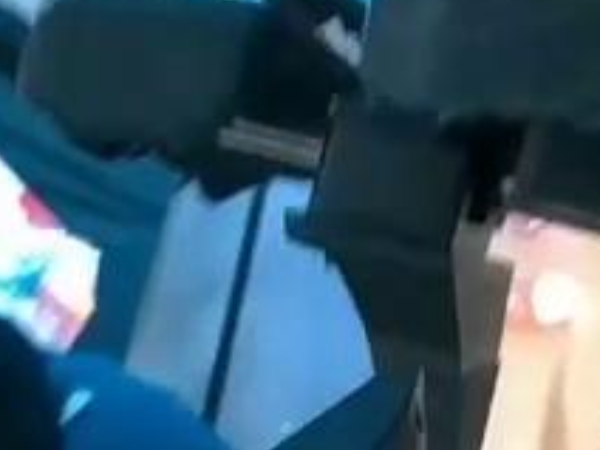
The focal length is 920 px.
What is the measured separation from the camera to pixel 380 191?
0.148 metres

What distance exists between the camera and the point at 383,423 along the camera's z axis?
3.41 inches

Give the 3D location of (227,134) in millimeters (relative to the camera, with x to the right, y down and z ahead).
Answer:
(-11, -15, 160)

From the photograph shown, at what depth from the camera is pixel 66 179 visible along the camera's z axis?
8.567 feet

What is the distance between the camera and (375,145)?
0.487 ft

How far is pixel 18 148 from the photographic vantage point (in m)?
2.536

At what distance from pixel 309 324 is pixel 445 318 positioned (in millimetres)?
1943

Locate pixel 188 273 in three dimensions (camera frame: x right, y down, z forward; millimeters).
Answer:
(-284, 131, 2622)

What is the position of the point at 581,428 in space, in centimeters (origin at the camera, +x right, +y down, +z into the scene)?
(14.6, 10.7, 46.1)

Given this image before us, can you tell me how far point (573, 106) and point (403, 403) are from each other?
0.148ft

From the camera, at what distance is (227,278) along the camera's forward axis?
2.446 meters

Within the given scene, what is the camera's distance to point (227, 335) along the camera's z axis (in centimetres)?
232.8

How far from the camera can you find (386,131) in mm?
148

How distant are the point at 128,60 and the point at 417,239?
54mm

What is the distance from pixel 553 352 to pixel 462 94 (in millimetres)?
409

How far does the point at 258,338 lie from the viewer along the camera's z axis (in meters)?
2.207
